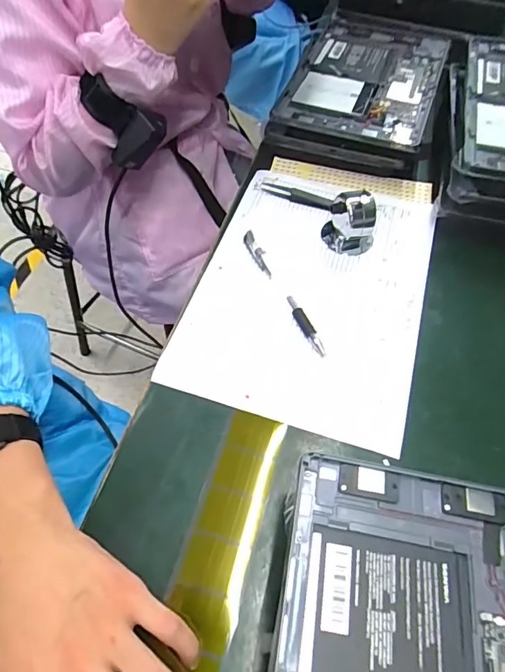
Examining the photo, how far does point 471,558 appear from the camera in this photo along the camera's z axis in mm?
266

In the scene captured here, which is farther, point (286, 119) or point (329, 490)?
point (286, 119)

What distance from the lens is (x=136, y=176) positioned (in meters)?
0.646

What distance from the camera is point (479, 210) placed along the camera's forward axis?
0.456 m

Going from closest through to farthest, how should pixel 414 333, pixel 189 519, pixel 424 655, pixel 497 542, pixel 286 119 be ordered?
1. pixel 424 655
2. pixel 497 542
3. pixel 189 519
4. pixel 414 333
5. pixel 286 119

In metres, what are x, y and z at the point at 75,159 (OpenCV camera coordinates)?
(-0.198, -0.197, 0.506)

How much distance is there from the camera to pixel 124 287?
2.390 feet

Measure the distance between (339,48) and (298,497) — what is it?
575mm

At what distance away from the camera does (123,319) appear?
1250 mm

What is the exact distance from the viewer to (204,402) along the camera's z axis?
371mm

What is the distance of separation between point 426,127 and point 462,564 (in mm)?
432

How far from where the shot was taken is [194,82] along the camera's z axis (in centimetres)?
62.9

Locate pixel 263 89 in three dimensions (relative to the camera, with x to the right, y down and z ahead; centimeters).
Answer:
(2.6, -60.9, 112.0)

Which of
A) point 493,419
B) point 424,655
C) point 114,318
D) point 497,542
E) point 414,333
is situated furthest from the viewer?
point 114,318

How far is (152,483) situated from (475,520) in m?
0.218

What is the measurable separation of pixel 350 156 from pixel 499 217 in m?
0.173

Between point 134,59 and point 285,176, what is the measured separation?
19.3cm

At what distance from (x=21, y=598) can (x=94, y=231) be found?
0.543 meters

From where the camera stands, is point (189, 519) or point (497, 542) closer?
point (497, 542)

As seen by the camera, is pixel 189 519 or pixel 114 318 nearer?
pixel 189 519

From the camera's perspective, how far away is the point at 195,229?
0.679 metres

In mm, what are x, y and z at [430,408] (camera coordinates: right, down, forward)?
(148, 60, 378)

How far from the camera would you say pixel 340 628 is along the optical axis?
9.59 inches
